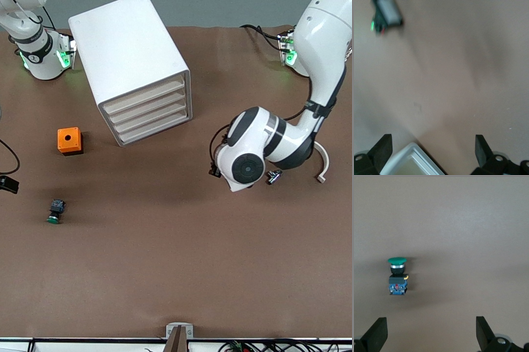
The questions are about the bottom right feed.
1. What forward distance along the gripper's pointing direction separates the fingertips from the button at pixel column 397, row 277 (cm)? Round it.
16 cm
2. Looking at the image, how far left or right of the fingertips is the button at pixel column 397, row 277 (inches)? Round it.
left 3 in
